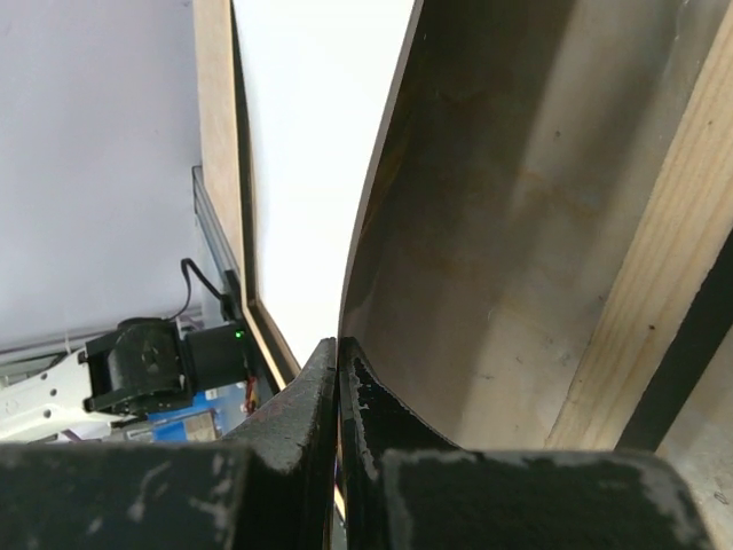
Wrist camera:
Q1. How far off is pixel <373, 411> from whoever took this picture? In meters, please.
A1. 0.088 m

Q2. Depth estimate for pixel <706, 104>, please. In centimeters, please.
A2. 8.0 cm

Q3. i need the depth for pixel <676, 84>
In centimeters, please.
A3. 10.1 cm

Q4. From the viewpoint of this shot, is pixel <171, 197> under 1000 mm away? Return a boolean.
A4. True

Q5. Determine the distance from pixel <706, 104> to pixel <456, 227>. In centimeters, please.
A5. 10.0 cm

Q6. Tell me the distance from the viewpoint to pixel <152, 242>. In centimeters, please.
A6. 74.1 cm

